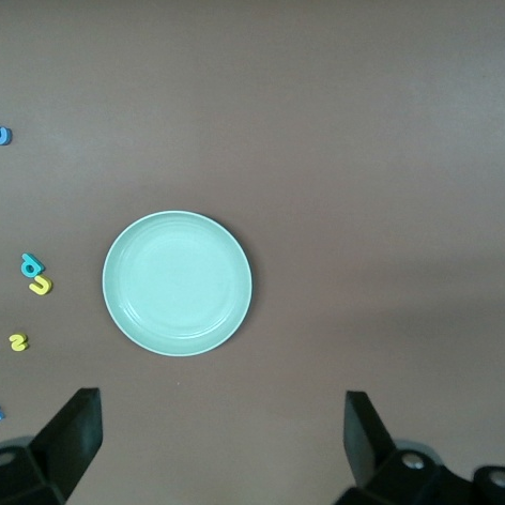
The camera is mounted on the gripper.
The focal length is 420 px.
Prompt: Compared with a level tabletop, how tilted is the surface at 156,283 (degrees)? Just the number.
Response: 2

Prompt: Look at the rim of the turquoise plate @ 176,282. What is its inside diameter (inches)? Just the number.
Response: 7.4

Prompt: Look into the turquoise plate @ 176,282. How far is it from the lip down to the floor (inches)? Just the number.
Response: 0.7

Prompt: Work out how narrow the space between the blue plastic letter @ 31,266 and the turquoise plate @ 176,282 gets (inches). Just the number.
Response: 3.5

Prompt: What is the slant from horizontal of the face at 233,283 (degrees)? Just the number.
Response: 21

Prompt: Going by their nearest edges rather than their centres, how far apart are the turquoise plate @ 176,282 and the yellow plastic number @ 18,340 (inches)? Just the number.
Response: 5.4

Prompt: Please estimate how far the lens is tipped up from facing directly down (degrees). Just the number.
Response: 9

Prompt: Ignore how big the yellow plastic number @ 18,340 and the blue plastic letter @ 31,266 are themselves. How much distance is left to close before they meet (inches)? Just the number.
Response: 3.3

